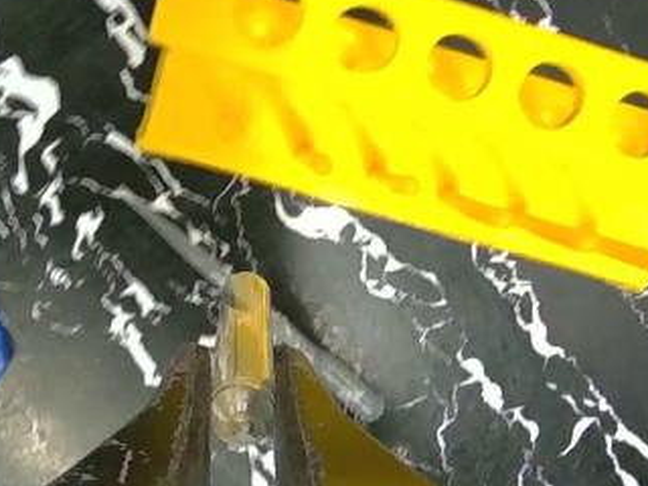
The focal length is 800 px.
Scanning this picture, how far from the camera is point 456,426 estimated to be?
375 millimetres

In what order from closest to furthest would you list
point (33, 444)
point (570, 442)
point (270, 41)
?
1. point (270, 41)
2. point (33, 444)
3. point (570, 442)

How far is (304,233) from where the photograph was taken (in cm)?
35.4

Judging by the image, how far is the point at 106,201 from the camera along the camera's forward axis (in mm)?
341

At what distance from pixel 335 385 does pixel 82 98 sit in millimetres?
170

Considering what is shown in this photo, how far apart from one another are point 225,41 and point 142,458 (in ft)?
0.603

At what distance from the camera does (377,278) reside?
36.0 cm

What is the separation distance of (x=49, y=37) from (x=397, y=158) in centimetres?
15.6

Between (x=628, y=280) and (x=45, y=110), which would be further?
(x=628, y=280)

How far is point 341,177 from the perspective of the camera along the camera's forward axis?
0.338 metres

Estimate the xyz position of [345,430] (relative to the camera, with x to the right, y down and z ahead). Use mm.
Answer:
(3, 24, 103)

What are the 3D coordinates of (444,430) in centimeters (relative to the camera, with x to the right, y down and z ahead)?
(5.6, 8.8, 37.4)

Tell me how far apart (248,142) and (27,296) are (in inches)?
4.72

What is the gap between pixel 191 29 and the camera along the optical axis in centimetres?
25.0

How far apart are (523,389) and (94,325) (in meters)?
0.200

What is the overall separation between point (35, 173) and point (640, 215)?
10.15 inches

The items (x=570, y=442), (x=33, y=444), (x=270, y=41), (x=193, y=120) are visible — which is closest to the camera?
(x=270, y=41)

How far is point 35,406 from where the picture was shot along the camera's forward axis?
0.349 meters

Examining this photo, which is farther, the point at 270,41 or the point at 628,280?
the point at 628,280

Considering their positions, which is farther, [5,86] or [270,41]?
[5,86]

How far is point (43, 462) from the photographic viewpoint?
13.91 inches

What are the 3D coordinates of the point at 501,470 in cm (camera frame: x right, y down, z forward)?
(8.4, 10.8, 38.1)

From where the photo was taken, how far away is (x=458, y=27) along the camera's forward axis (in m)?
0.259
